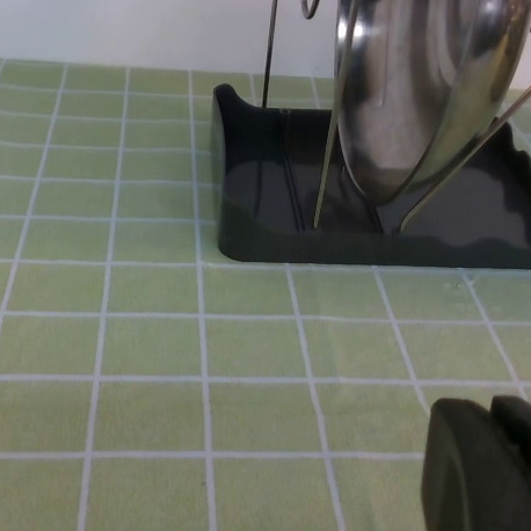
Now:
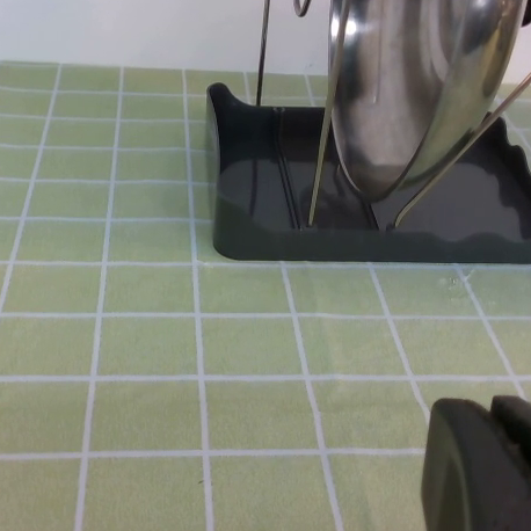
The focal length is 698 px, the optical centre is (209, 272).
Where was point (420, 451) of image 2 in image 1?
[422, 455]
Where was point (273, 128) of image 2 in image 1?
[278, 130]
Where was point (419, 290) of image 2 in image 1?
[423, 294]
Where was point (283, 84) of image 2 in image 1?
[289, 86]
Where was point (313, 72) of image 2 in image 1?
[319, 74]
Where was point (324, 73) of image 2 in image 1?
[330, 76]
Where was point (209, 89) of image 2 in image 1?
[215, 90]
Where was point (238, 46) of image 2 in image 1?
[244, 48]
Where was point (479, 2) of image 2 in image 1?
[488, 7]
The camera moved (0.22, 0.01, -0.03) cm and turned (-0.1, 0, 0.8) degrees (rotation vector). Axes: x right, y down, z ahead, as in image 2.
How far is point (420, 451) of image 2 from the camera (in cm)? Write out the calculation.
Same point in image 1: (422, 455)
Lens distortion: small
Without the rotation = (422, 455) rotated by (0.1, 0, -0.8) degrees = (424, 451)
Shift in x = 424 − 420 = 4 px, too small to triangulate
Depth by eye ≈ 30.1 cm
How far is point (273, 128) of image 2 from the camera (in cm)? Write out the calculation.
Same point in image 1: (278, 130)
Lens distortion: small
Without the rotation = (278, 130) rotated by (0.1, 0, -0.8) degrees = (276, 128)
Shift in x = 276 − 273 = 3 px, too small to triangulate
Depth by eye ≈ 49.7 cm
